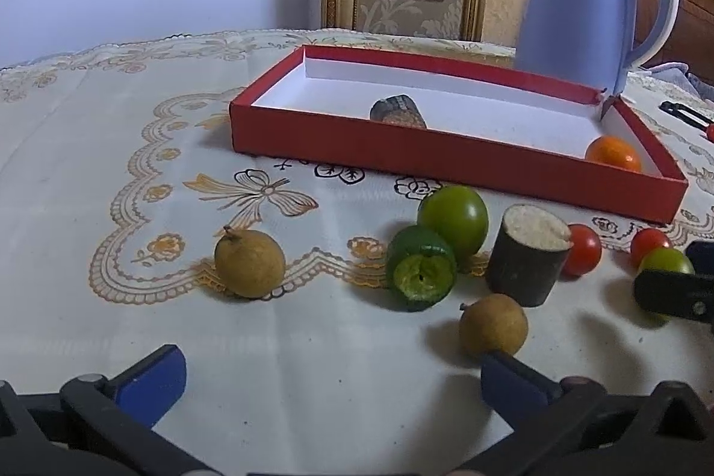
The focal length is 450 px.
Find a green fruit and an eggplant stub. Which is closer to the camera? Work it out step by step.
Green fruit: pixel (453, 219), depth ~ 19.6 cm
Eggplant stub: pixel (527, 255), depth ~ 17.2 cm
Depths: 17.2 < 19.6
Answer: eggplant stub
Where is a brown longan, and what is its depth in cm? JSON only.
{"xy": [492, 325], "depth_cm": 15.1}
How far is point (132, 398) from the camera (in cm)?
10.2
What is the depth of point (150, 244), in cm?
20.6
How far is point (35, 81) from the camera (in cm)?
45.1
